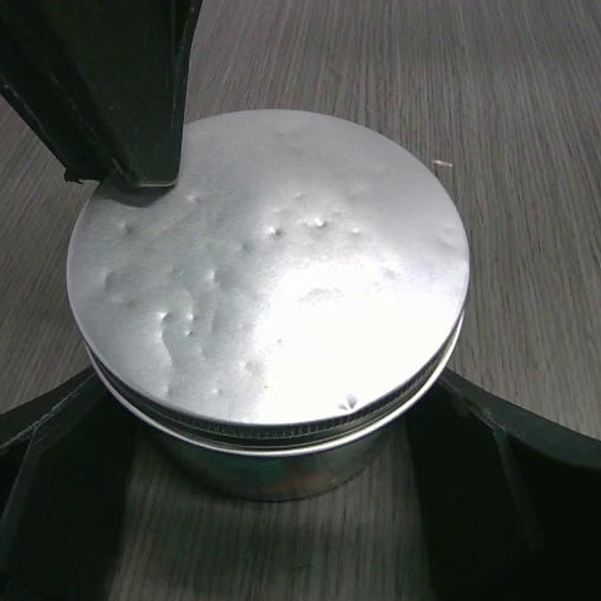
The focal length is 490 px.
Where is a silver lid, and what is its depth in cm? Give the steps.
Pixel: (277, 294)
Endpoints: (68, 274), (467, 274)
Span in pixels = 467 - 68 = 399 px
Real span ≈ 7.8 cm
Depth = focal length × real span / span in pixels = 490 × 7.8 / 399 = 9.6 cm
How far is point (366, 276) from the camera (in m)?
0.094
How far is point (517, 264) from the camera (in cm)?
17.7
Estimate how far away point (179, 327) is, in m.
0.090
